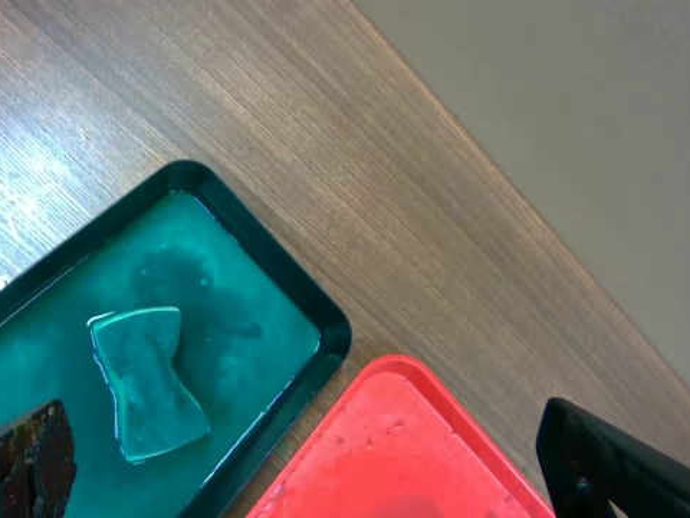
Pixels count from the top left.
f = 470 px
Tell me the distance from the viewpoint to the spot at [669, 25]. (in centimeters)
35.5 cm.
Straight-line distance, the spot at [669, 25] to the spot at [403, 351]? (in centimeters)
31.7 cm.
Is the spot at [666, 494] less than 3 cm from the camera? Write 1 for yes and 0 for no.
0
